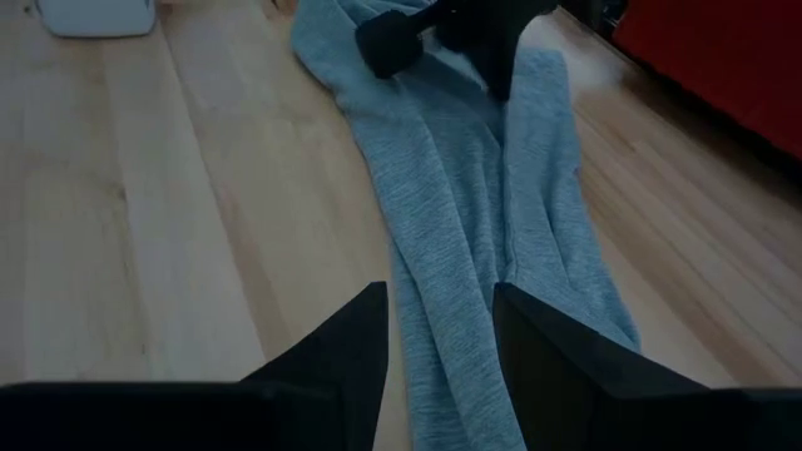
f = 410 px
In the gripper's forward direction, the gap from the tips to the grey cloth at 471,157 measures 20.8 cm.
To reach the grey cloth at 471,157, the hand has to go right.
